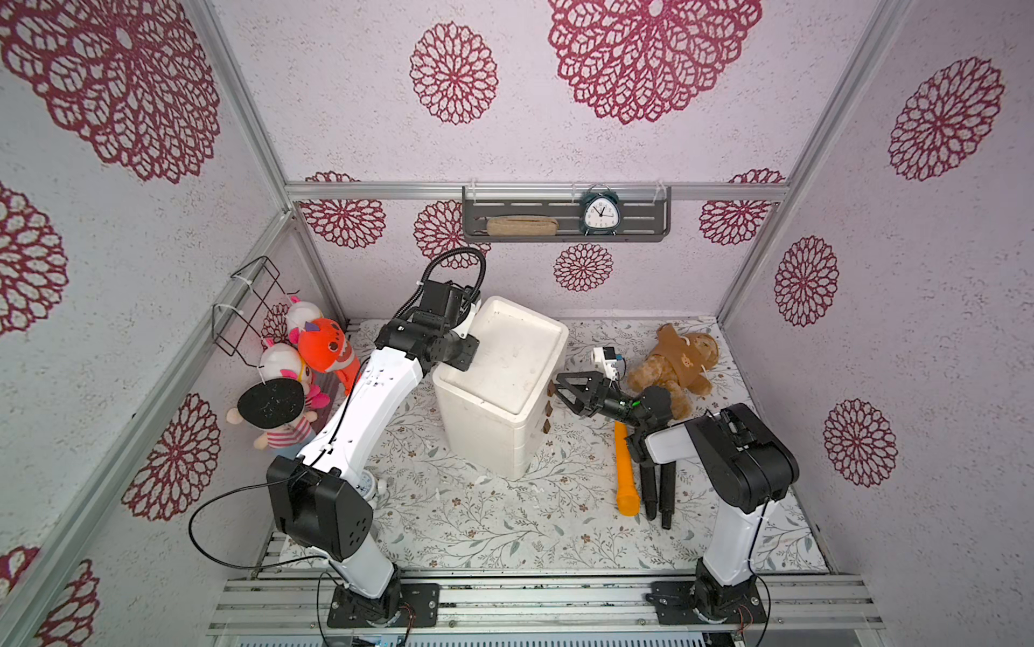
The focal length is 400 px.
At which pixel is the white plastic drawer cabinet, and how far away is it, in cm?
(495, 412), 73.4 cm
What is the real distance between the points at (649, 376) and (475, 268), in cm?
56.0
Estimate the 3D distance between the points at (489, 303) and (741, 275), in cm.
75.1
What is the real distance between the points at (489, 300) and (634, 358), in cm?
49.3
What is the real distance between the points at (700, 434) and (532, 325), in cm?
43.8
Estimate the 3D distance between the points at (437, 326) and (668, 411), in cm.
43.8
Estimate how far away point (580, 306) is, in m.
1.258
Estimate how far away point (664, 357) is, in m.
1.032
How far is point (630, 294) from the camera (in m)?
1.227
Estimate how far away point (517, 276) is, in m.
1.169
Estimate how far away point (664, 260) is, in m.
1.127
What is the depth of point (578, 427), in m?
1.005
